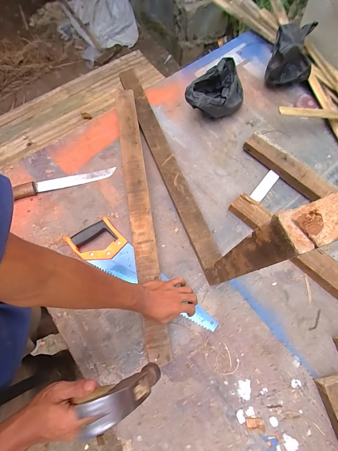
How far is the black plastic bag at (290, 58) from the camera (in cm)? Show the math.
Edges: (294, 22), (285, 86)
True size: about 21.2 cm
Size in the image = sqrt((294 - 285)^2 + (86 - 22)^2) = 65 px
Focal length: about 220 px
Distance = focal length * true size / size in the image = 220 * 21.2 / 65 = 71.8 cm
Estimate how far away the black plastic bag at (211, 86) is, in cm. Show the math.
Edges: (186, 101), (235, 63)
True size: about 20.2 cm
Size in the image = sqrt((235 - 186)^2 + (101 - 63)^2) = 62 px
Distance = focal length * true size / size in the image = 220 * 20.2 / 62 = 71.7 cm
